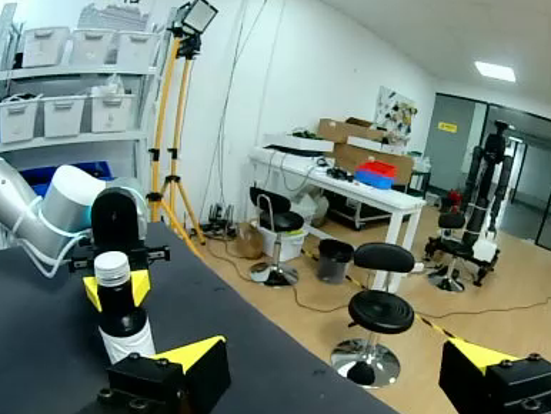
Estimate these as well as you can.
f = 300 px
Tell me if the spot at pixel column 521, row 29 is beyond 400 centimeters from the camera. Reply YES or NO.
NO.
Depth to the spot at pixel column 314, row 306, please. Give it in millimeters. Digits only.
1807
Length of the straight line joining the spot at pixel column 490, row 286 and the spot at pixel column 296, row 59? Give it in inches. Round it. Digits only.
115
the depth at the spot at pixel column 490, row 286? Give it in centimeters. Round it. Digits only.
217
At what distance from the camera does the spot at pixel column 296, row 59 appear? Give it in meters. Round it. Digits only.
2.81
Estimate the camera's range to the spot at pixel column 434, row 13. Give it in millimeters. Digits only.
2240
